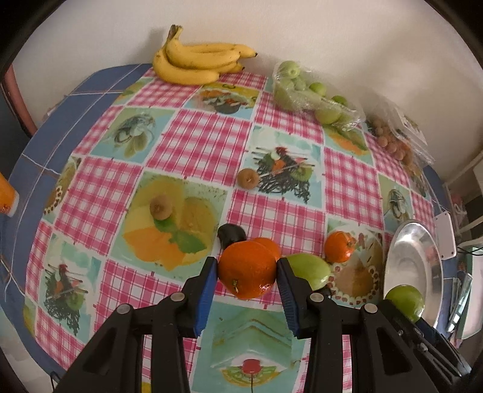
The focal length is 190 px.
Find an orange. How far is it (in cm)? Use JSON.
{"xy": [247, 266], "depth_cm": 10.3}
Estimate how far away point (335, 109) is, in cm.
25.3
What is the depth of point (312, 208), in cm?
22.7
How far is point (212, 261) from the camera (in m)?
0.103
